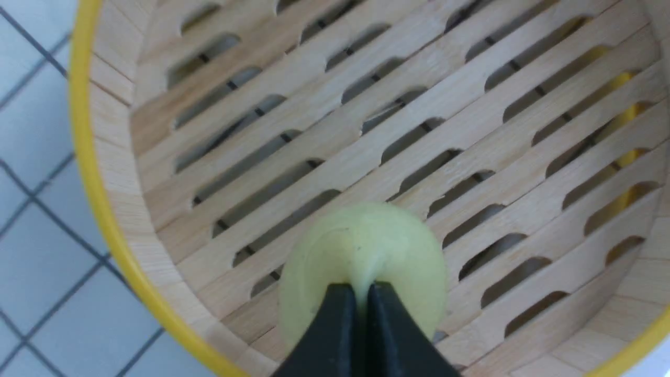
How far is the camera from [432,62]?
0.635 ft

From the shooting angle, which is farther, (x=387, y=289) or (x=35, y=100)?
(x=35, y=100)

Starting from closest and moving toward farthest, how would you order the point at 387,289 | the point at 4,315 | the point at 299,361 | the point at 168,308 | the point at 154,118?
the point at 299,361, the point at 387,289, the point at 168,308, the point at 154,118, the point at 4,315

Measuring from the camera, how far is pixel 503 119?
19.7 centimetres

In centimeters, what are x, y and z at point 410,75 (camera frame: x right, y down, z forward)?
(2.9, -4.9, 19.3)

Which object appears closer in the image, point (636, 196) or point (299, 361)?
point (299, 361)

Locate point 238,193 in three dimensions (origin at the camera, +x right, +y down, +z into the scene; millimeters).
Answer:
(-40, 0, 189)

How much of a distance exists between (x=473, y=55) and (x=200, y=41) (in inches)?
4.36

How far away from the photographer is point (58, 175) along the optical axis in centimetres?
21.5

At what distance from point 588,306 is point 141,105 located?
189mm

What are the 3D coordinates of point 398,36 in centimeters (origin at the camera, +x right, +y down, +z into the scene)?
(2.4, -6.4, 19.4)

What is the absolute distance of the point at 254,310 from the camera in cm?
18.6

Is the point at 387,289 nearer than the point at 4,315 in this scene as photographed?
Yes

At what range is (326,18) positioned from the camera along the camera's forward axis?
0.194m

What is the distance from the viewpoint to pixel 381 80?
0.634 feet

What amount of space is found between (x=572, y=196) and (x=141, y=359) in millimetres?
199

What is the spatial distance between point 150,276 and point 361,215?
0.260 ft

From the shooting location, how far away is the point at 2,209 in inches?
8.42

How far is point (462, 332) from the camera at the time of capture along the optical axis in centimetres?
18.7

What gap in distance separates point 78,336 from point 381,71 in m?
0.177

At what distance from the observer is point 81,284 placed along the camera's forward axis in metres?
0.214

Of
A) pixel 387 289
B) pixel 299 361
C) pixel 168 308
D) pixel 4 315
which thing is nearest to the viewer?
pixel 299 361

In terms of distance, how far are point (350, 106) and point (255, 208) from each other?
5.7 centimetres
